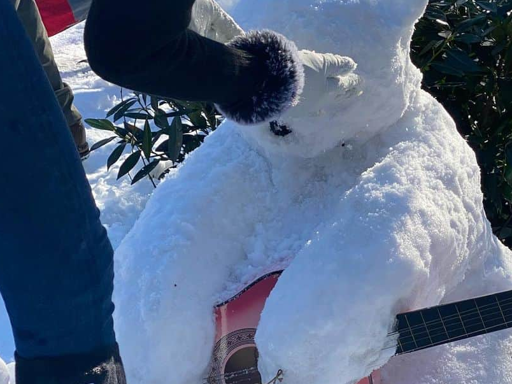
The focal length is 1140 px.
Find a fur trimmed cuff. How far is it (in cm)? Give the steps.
Location: (274, 81)
Edge pixels: (256, 122), (279, 34)
Size in the image = sqrt((279 - 256)^2 + (122 - 34)^2) = 91 px
Actual size ≈ 11.1 cm
Depth = focal length * actual size / size in the image = 1140 * 11.1 / 91 = 139.1 cm
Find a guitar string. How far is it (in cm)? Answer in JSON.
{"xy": [440, 324], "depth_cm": 158.0}
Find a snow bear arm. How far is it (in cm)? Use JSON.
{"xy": [183, 270], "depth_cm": 165.1}
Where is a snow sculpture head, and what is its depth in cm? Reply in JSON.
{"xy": [337, 32], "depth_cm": 162.9}
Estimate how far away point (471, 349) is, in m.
1.680
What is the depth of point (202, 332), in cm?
163.1
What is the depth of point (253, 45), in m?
1.397
